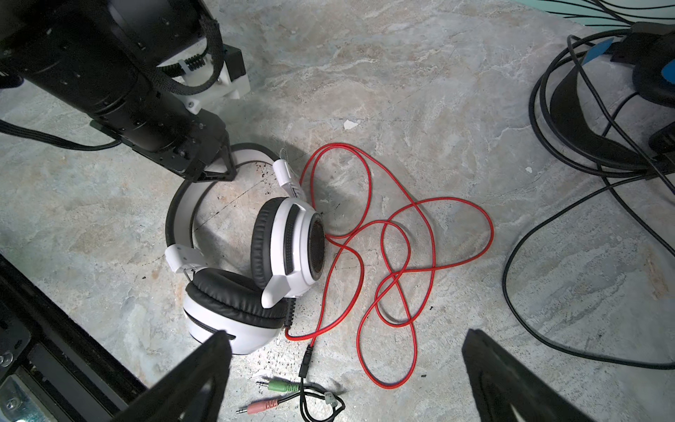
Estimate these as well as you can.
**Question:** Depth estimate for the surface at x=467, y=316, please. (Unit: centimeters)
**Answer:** 27.7 cm

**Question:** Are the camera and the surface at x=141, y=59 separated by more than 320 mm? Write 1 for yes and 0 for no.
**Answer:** 0

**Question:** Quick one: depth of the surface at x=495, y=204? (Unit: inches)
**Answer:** 12.0 in

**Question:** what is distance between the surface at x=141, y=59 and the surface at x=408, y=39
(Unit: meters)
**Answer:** 0.355 m

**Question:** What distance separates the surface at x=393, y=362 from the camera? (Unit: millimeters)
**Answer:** 270 mm

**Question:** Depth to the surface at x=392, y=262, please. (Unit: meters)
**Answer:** 0.296 m

